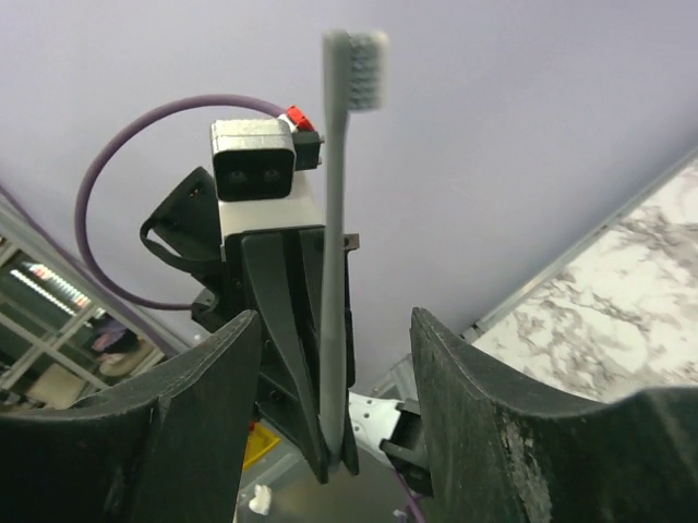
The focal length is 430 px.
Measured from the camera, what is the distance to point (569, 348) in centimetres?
56.4

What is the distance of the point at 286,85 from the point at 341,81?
0.512m

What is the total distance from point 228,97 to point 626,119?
0.608m

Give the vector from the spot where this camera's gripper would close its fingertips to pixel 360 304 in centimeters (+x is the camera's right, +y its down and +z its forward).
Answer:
(2.0, 4.9, 58.3)

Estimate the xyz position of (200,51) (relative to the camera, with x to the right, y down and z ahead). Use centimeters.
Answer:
(-19.5, -27.3, 54.2)

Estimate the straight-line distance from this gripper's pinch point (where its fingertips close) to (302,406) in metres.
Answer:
0.062

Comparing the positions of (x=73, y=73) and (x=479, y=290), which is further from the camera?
(x=479, y=290)

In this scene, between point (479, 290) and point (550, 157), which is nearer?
point (550, 157)

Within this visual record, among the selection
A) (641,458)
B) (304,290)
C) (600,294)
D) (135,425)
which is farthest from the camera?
(600,294)

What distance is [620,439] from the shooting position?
0.037 m

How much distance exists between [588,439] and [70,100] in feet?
2.187

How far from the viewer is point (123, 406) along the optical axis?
0.232 feet

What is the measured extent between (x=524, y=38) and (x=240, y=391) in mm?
668

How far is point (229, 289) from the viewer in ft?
0.768

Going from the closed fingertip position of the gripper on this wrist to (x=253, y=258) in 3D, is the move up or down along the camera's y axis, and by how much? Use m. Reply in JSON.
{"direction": "up", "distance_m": 0.022}

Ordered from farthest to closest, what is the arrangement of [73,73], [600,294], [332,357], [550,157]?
[550,157]
[600,294]
[73,73]
[332,357]

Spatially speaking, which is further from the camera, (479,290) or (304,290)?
(479,290)

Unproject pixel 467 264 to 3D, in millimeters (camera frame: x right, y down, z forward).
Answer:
(196, -1, 728)

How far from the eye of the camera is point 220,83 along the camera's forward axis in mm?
562

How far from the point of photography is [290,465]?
789mm

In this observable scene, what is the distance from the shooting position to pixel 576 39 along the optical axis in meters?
0.618

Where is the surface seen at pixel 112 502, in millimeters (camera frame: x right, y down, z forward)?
(-35, 35, 62)

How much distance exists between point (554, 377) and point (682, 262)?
218 millimetres

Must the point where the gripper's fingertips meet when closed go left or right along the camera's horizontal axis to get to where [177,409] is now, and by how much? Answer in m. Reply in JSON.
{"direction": "left", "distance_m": 0.026}

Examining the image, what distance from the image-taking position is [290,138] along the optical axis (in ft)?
0.722

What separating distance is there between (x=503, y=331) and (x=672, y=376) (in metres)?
0.243

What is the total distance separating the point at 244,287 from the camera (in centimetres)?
22.8
